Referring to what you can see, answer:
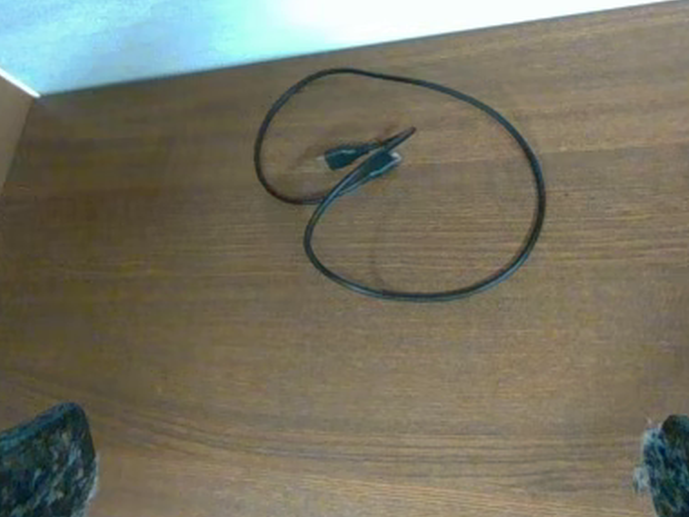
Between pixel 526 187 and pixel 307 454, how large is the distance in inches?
11.61

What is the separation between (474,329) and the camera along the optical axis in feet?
1.585

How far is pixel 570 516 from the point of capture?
415mm

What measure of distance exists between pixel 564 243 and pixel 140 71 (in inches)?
21.35

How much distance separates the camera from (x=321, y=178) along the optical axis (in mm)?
588

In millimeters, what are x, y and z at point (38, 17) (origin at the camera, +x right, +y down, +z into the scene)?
(-333, -264, 652)

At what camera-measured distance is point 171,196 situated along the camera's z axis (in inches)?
25.82

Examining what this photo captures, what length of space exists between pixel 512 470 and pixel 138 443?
0.344m

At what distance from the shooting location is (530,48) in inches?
21.46

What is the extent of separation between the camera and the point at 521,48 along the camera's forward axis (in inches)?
21.60

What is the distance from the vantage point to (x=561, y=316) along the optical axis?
1.506 ft

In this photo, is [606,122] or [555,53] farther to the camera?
[555,53]

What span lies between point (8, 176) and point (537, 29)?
663 mm

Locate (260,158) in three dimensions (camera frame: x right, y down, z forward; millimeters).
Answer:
(-88, -106, 626)

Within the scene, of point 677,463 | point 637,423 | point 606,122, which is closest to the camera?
point 677,463

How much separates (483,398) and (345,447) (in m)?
0.121

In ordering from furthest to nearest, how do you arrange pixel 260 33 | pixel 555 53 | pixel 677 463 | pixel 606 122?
pixel 260 33, pixel 555 53, pixel 606 122, pixel 677 463

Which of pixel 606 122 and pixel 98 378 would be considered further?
pixel 98 378

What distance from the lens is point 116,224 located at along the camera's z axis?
26.49 inches

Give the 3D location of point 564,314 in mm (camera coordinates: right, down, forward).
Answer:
(175, 45, 458)

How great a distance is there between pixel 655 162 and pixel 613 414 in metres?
0.208

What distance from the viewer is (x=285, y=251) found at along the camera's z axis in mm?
577
